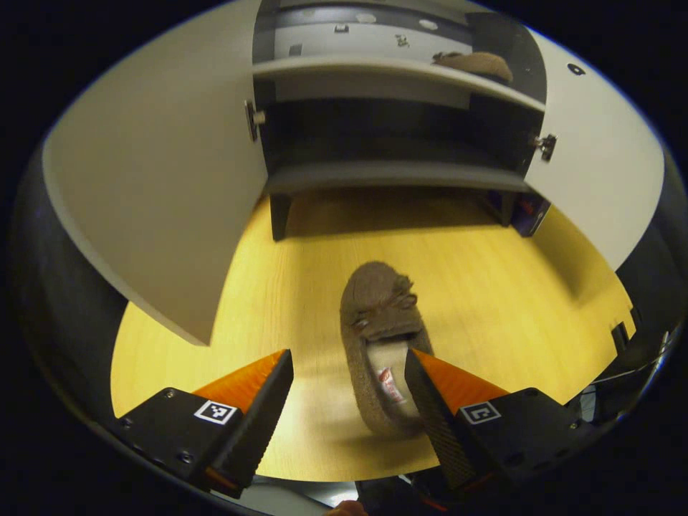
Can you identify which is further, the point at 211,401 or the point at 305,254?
the point at 305,254

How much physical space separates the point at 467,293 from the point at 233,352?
35.9cm

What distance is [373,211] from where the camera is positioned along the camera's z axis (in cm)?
47.4

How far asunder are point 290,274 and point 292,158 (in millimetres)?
225

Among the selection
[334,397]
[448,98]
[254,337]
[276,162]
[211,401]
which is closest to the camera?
[211,401]

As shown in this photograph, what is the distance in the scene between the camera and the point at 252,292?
338mm

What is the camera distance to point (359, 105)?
448 millimetres

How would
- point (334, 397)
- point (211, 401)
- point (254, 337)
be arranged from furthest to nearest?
point (254, 337)
point (334, 397)
point (211, 401)

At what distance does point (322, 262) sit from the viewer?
377 millimetres

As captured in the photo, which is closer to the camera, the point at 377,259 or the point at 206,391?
the point at 206,391

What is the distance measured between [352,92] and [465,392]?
0.63 m

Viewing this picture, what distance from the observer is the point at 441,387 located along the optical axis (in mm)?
88

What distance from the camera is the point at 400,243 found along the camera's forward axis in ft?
1.32

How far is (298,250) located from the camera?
1.310ft

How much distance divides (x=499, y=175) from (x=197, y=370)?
0.62m

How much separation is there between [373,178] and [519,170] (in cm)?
32.8

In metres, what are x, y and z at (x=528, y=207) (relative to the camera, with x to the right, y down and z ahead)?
(0.401, -0.129, 0.370)

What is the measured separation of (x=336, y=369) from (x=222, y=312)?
199 millimetres

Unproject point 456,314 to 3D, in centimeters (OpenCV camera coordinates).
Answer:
(16.2, 9.2, 29.3)

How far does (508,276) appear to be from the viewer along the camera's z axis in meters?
0.33

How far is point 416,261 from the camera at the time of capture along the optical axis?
369 millimetres

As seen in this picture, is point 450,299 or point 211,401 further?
point 450,299

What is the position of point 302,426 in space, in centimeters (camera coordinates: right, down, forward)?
(-5.2, 22.4, 19.8)
